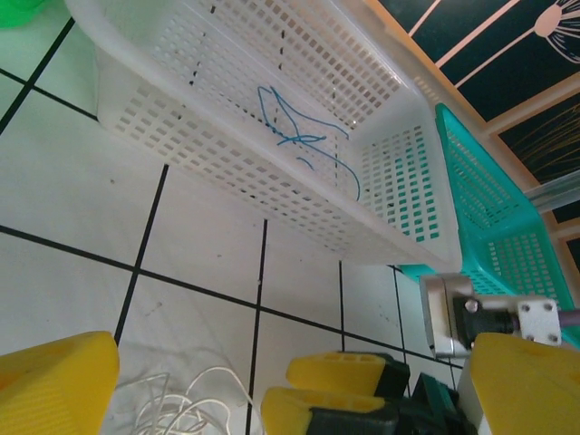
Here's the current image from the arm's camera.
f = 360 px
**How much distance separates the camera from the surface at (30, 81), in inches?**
Depth: 9.3 inches.

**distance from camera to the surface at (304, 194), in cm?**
Around 25.4 centimeters.

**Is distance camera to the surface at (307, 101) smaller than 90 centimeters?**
yes

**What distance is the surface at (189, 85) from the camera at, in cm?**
I'd say 18.0 centimeters.

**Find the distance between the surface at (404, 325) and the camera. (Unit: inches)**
The surface at (404, 325) sits about 16.3 inches away.

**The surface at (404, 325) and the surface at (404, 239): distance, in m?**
Looks like 0.187 meters.

